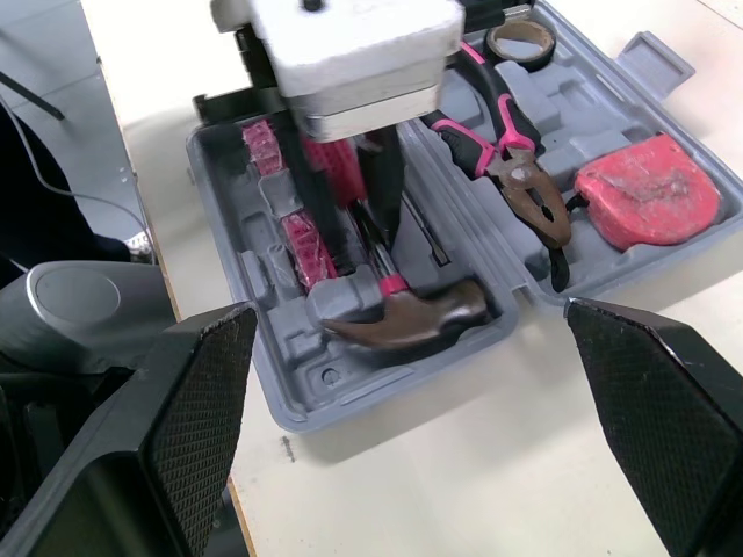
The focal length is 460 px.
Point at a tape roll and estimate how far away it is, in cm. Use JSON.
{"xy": [519, 31], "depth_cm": 29.4}
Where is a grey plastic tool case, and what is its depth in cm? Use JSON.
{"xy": [592, 105], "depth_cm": 26.3}
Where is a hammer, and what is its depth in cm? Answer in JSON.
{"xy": [413, 322], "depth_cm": 21.2}
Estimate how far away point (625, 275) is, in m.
0.213
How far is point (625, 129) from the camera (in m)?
0.252
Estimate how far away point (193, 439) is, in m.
0.068
